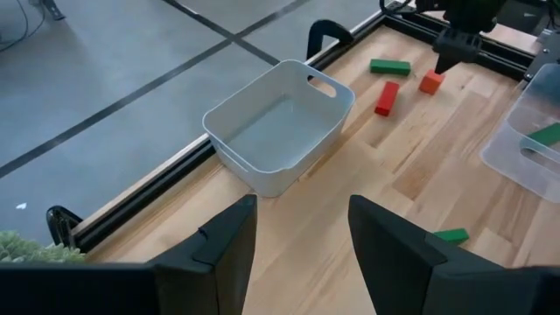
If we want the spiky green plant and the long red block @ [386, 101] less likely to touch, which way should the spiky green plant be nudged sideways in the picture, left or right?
left
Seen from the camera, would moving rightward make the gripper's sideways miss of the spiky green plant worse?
yes
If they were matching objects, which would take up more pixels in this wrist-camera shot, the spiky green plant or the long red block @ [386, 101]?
the spiky green plant
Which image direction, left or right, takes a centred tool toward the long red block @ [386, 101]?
right
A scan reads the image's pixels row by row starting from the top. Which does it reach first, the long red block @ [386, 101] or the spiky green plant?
the long red block
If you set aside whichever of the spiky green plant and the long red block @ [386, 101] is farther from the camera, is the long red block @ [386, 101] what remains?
no
